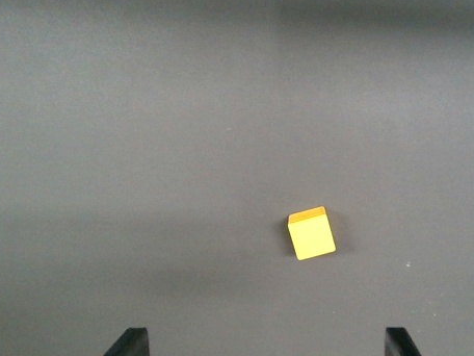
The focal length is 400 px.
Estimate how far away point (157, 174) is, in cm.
54.5
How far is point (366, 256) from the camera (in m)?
0.563
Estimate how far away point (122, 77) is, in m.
0.520
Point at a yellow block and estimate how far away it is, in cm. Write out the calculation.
Position in the image: (309, 226)
Edges: (291, 238), (330, 228)
Size in pixels = √((330 - 291)² + (238 - 228)²) = 40 px
True size ≈ 5.1 cm
Depth = focal length · true size / size in pixels = 400 · 5.1 / 40 = 51.0 cm
